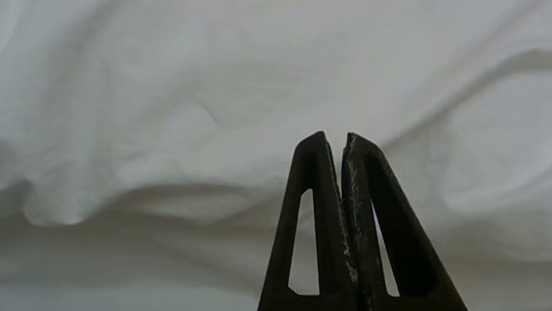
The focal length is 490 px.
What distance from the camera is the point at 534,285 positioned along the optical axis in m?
0.419

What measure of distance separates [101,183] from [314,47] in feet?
0.439

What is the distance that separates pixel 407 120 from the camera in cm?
25.4

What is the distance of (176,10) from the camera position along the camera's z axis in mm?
259

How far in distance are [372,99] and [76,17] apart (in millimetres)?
158

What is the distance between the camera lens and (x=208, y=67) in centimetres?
25.6

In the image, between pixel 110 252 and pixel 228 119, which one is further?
pixel 110 252

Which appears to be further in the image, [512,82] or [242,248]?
[242,248]

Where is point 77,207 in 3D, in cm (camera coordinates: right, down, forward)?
(-11.0, 2.9, 27.7)

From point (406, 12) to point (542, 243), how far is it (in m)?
0.150

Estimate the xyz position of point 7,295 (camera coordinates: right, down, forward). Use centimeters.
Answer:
(-23.7, 12.4, 44.1)

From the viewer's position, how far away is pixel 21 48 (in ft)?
0.849

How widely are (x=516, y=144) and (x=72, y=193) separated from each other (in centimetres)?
24.4

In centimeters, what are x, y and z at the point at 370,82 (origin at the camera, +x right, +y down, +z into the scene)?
(5.1, -3.9, 26.0)

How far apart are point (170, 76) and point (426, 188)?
15.1 centimetres

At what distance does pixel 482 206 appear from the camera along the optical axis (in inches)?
10.18

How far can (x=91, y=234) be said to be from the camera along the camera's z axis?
0.400m

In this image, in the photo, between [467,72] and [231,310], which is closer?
[467,72]

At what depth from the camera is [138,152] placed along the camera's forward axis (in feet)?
0.834

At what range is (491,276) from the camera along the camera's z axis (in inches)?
16.08

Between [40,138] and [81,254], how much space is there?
192mm
